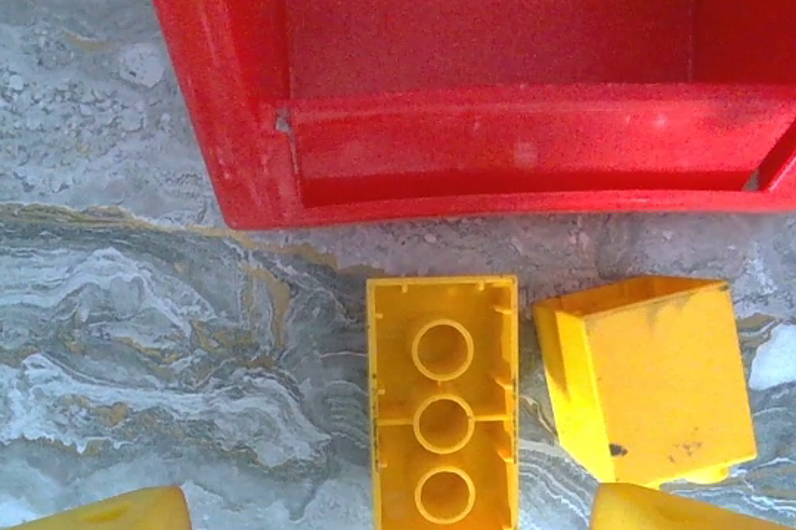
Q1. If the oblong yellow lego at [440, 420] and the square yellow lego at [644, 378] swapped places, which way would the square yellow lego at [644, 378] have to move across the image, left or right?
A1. left

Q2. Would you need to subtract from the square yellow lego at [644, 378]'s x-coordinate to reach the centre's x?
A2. yes

